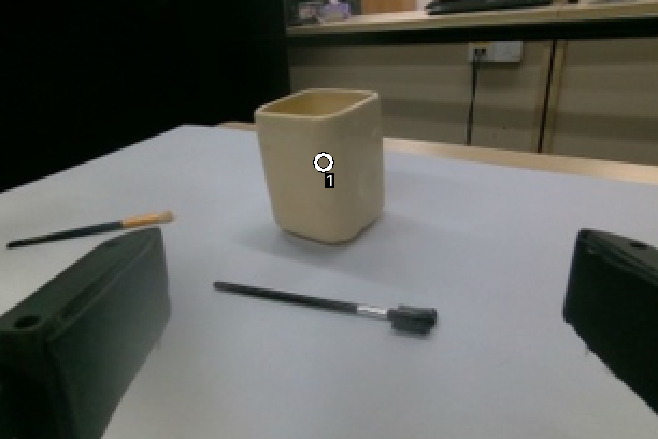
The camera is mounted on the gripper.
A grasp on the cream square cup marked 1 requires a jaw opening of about 9.5 centimetres.
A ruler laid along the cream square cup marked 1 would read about 13.7 centimetres.
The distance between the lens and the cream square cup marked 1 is 29.8 centimetres.
